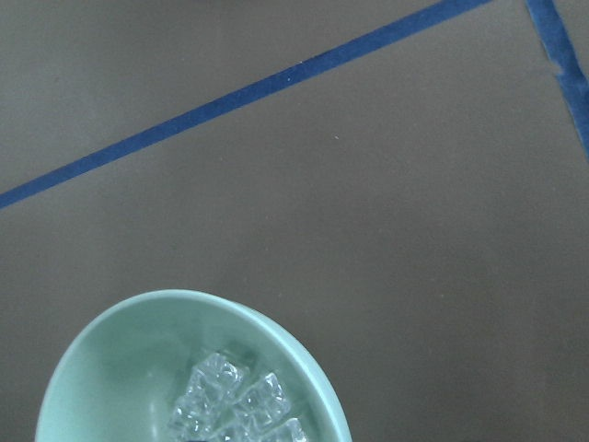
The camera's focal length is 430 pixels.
Looking at the surface at x=34, y=298 and the surface at x=413, y=229, the camera sits closer to the surface at x=413, y=229.
The distance between the camera and the surface at x=310, y=283 comes out to 20 cm.
The estimated depth of the surface at x=254, y=403 from the camera is 19 cm.
The distance between the camera and the surface at x=21, y=178 comes out to 28 cm.
From the viewpoint of this photo, the surface at x=166, y=308 is 17 cm away.
The z-distance from the camera to the surface at x=407, y=378 is 18 cm.
The segment joining the surface at x=407, y=378 and the surface at x=21, y=178 has a length of 27 cm.
